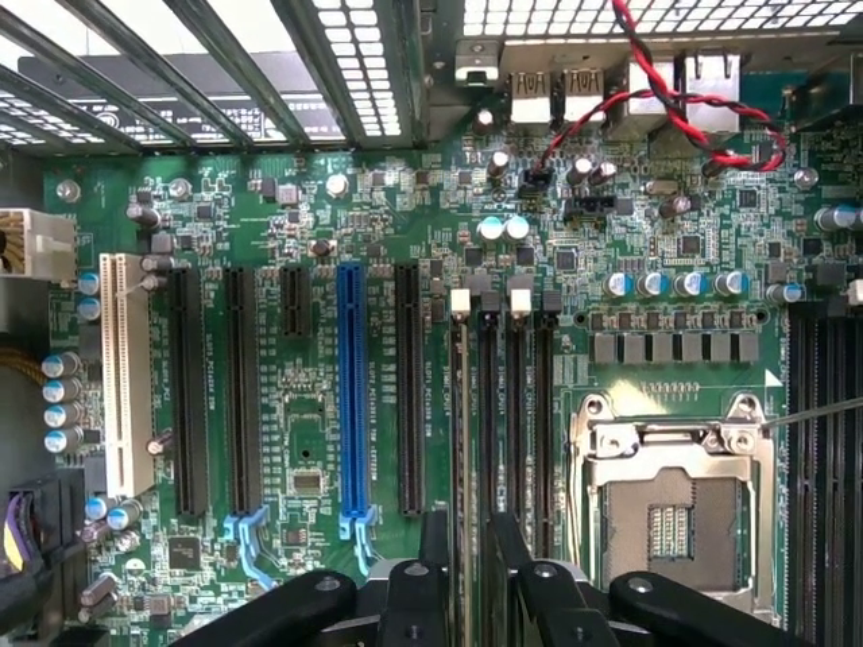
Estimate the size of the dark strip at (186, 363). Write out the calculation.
Real size ≈ 9.0 cm
Endpoints: (181, 268), (194, 515)
Size in the image = sqrt((194 - 181)^2 + (515 - 268)^2) = 247 px
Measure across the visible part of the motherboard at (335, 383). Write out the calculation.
Real size ≈ 26.5 cm
Endpoints: (79, 391), (790, 370)
Size in the image = sqrt((790 - 79)^2 + (391 - 370)^2) = 711 px
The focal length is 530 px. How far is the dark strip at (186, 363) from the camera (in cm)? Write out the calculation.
Depth = focal length * real size / size in the image = 530 * 9.0 / 247 = 19.3 cm
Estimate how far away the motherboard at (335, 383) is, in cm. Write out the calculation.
Depth = focal length * real size / size in the image = 530 * 26.5 / 711 = 19.8 cm
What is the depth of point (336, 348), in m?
0.197
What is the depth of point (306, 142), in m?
0.190
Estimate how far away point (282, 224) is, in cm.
19.6
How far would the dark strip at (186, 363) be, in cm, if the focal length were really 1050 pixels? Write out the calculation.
Depth = focal length * real size / size in the image = 1050 * 9.0 / 247 = 38.3 cm
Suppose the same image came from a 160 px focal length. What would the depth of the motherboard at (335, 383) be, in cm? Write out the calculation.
Depth = focal length * real size / size in the image = 160 * 26.5 / 711 = 6.0 cm
